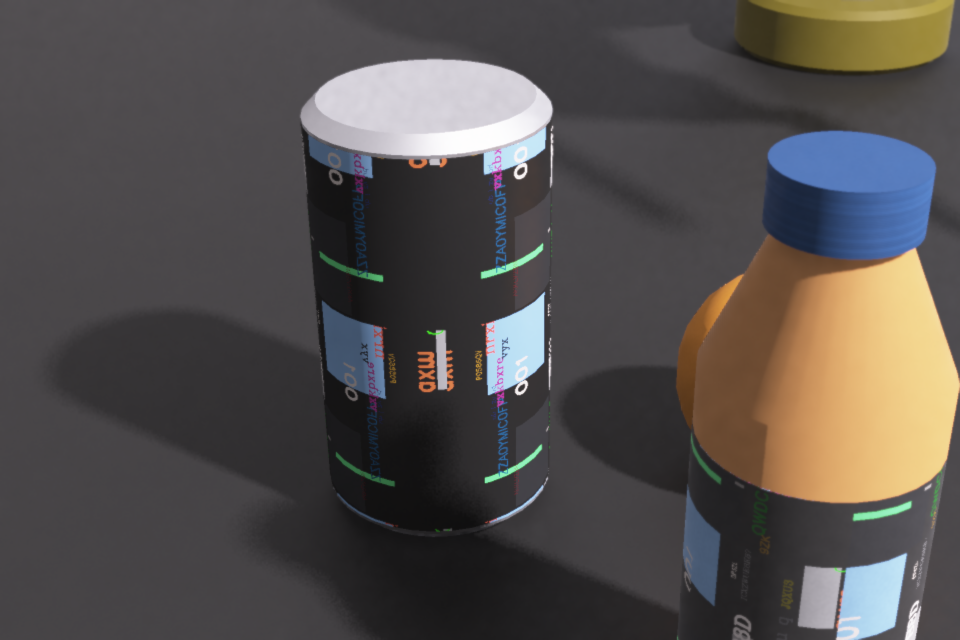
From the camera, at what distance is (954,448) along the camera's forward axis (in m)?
0.425

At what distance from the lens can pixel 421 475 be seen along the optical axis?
1.231 ft

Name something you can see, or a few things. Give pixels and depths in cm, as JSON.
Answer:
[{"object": "bottle", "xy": [822, 408], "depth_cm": 25.0}]

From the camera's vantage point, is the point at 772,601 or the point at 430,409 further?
the point at 430,409

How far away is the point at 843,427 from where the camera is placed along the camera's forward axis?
25.0 centimetres

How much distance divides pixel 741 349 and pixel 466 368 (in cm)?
11.4

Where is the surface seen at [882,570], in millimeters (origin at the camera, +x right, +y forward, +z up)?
(79, 267, -49)

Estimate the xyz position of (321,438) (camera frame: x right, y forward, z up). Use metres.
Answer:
(-0.051, 0.436, -0.038)

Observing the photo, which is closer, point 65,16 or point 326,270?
point 326,270

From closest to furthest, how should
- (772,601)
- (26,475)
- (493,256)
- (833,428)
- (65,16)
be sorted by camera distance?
(833,428) < (772,601) < (493,256) < (26,475) < (65,16)

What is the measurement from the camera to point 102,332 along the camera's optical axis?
1.639 ft

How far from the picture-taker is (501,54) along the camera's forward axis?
30.73 inches

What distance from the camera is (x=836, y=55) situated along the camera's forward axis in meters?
0.731

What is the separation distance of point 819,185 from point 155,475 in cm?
25.0

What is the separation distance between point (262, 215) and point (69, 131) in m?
0.154

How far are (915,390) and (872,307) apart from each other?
18 mm

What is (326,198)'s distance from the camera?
13.71 inches

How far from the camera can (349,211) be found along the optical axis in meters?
0.344
